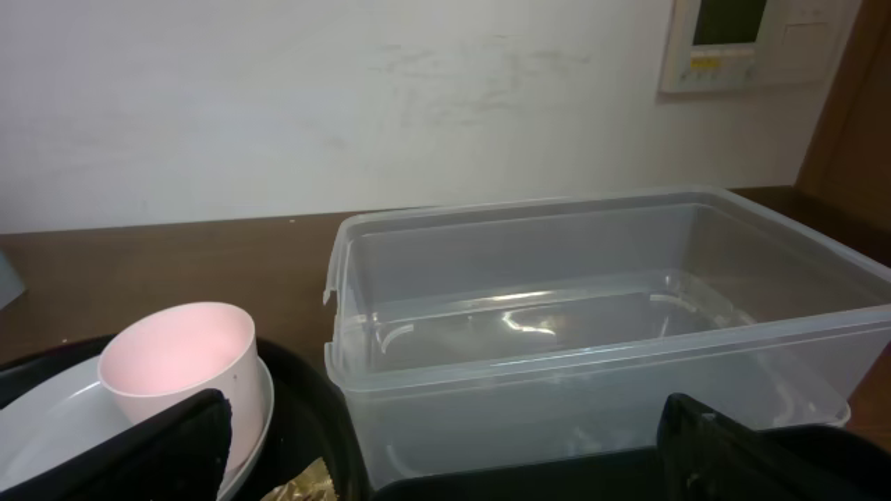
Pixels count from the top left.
1. If the camera had to dodge the black tray seen at <311, 429>, which way should it dodge, right or left?
Right.
2. Which side of the image, right or left, is farther from the black tray seen at <311, 429>?
Right.
3. To drag the pink cup toward the centre of the photo, which way should it be pulled, right or left?
Right.
4. The pink cup never gets reached by a sideways scan starting at the image centre if the scan goes which way, left or right?
Right.
